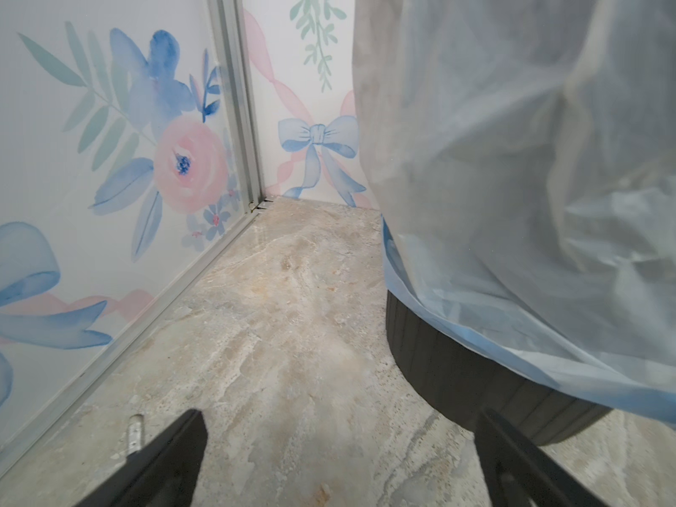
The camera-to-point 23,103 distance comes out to 22.0 centimetres.
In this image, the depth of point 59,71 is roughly 24.0 centimetres.
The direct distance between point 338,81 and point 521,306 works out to 40.6 centimetres.
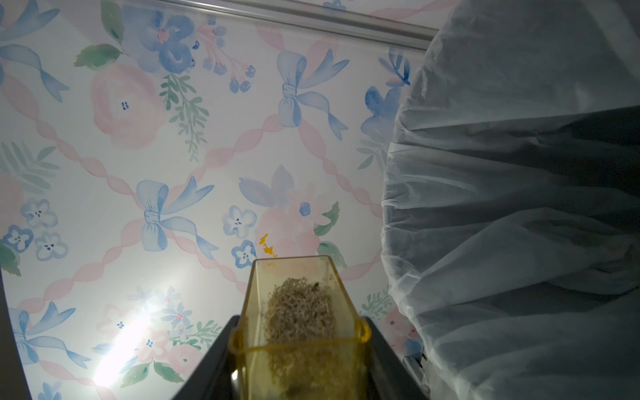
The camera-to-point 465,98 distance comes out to 19.0 centimetres.
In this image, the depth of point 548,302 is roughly 17.4 centimetres.
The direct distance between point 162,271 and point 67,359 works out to 29.5 centimetres.
